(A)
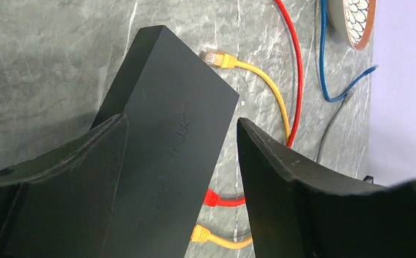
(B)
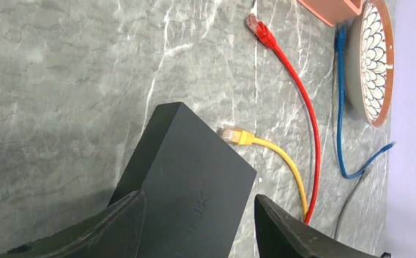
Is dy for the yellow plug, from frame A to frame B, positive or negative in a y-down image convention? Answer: positive
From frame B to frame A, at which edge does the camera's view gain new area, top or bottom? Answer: bottom
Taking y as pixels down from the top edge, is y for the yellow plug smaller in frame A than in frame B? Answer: yes
